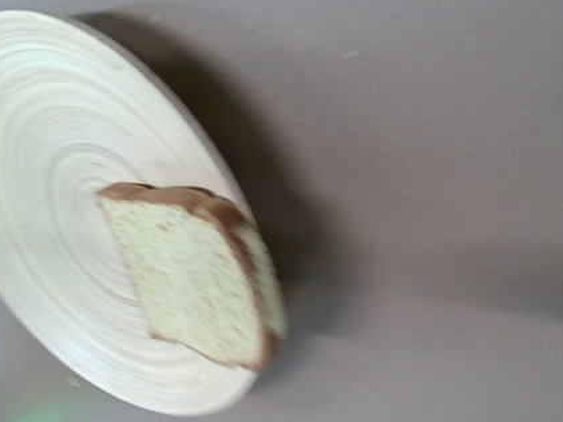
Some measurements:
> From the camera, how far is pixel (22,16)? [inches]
11.1
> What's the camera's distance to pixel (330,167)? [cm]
27.1
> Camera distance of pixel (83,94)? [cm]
30.1
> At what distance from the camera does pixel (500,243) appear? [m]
0.242
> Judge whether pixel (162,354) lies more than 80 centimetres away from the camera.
no
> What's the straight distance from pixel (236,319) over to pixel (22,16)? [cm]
19.5
